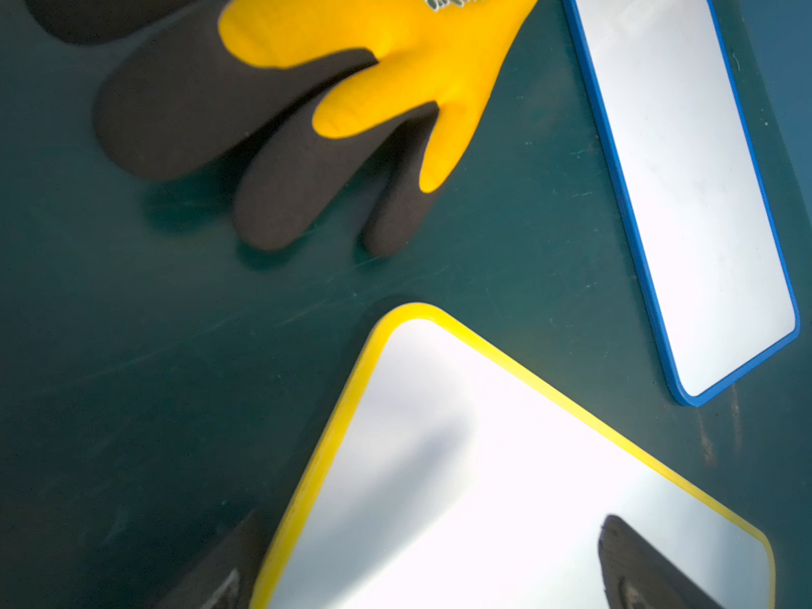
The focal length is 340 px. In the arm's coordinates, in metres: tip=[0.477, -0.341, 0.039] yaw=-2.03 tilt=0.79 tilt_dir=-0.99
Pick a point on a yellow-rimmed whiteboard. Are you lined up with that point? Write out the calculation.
Yellow-rimmed whiteboard: pixel (463, 485)
Going straight down, the gripper lands at: (399, 490)
Error right in the picture ~ 0.026 m
Error up in the picture ~ -0.001 m
Picture right, in the arm's axes = (cos(yaw), sin(yaw)) = (cos(-2.03), sin(-2.03)) = (-0.443, -0.896)
Picture up, in the arm's axes = (-sin(yaw), cos(yaw)) = (0.896, -0.443)
Move = error right * picture right + error up * picture up = 0.026 * (-0.443, -0.896) + (-0.001) * (0.896, -0.443) = (-0.012, -0.023) m
Goal = tip + move = (0.477, -0.341) + (-0.012, -0.023) = (0.465, -0.364) m
Distance to move = sqrt((-0.012)**2 + (-0.023)**2) = 0.026 m
Lined up (within 0.02 m)? 0.026 >= 0.02, so no
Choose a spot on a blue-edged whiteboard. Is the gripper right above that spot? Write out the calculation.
Blue-edged whiteboard: pixel (720, 301)
Going straight down, the gripper lands at: (399, 490)
Error right in the picture ~ 0.230 m
Error up in the picture ~ 0.086 m
Picture right, in the arm's axes = (cos(yaw), sin(yaw)) = (cos(-2.03), sin(-2.03)) = (-0.443, -0.896)
Picture up, in the arm's axes = (-sin(yaw), cos(yaw)) = (0.896, -0.443)
Move = error right * picture right + error up * picture up = 0.230 * (-0.443, -0.896) + 0.086 * (0.896, -0.443) = (-0.025, -0.244) m
Goal = tip + move = (0.477, -0.341) + (-0.025, -0.244) = (0.452, -0.585) m
Distance to move = sqrt((-0.025)**2 + (-0.244)**2) = 0.245 m
Lined up (within 0.02 m)? 0.245 >= 0.02, so no
